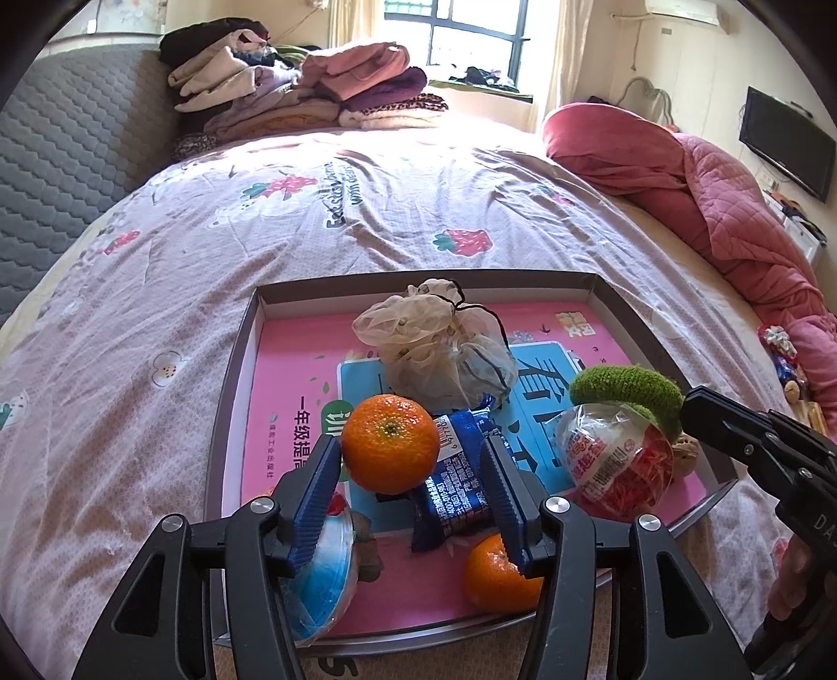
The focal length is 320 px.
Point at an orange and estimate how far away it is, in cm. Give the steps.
Pixel: (391, 438)
Opposite edges: (343, 430), (436, 461)
Span in the image = √((436 − 343)² + (461 − 430)²) = 98 px
True span ≈ 3.7 cm
Depth = focal length × true span ÷ span in the image = 320 × 3.7 ÷ 98 = 12.1 cm
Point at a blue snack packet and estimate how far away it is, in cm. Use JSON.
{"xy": [451, 503], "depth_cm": 12.6}
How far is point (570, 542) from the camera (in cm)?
6.1
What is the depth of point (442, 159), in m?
0.532
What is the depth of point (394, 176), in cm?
44.8
